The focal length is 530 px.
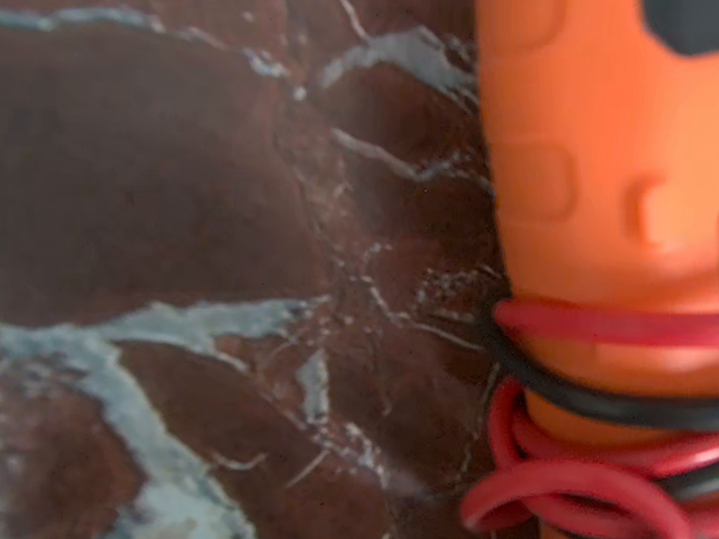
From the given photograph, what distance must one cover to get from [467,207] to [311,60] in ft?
0.107

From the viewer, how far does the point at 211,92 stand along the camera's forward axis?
79 millimetres

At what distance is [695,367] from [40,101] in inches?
3.27

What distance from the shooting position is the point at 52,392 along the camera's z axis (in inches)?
3.04

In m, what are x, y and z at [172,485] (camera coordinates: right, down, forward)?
(-0.026, 0.030, 0.082)

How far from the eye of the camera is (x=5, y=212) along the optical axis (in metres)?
0.074

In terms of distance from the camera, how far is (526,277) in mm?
64

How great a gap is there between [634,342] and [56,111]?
0.073m

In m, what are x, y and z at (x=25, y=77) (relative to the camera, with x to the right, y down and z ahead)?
(-0.038, -0.021, 0.073)

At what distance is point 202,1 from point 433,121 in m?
0.035

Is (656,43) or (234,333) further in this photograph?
(234,333)

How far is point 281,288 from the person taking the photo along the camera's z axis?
8.4 cm

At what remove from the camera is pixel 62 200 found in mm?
76

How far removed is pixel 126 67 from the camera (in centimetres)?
7.6

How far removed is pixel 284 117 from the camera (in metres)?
0.081

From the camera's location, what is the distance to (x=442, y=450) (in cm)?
9.4

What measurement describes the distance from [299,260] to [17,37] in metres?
0.040

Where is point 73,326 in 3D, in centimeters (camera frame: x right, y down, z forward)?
(-3.6, 0.7, 7.7)

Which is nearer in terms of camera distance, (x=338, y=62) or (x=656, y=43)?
(x=656, y=43)
